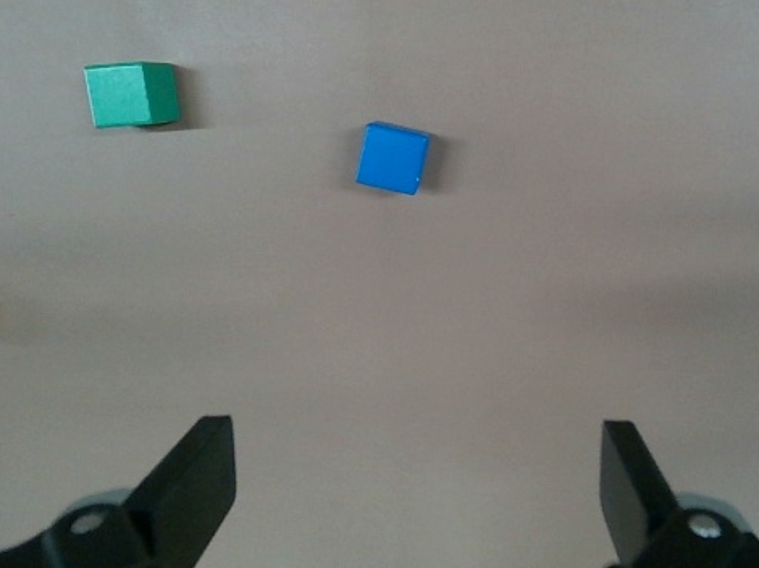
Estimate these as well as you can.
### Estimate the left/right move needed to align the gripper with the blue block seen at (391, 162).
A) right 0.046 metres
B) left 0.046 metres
B) left 0.046 metres

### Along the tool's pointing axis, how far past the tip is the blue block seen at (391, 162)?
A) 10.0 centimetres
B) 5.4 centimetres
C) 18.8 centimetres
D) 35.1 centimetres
D) 35.1 centimetres

